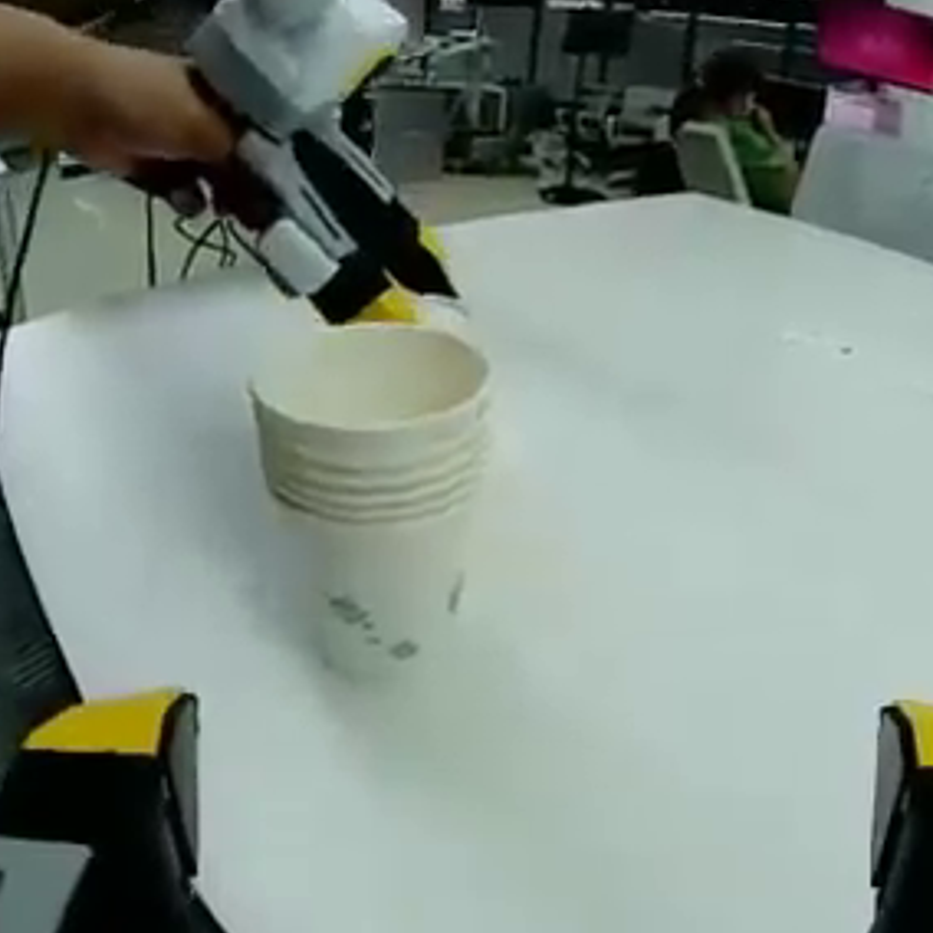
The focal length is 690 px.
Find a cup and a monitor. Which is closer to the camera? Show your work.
Cup: pixel (372, 540), depth ≈ 19.4 cm
Monitor: pixel (882, 41), depth ≈ 246.5 cm
Depths: 19.4 < 246.5
Answer: cup
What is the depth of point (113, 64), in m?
0.237
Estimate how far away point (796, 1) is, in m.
4.516
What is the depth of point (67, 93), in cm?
23.0
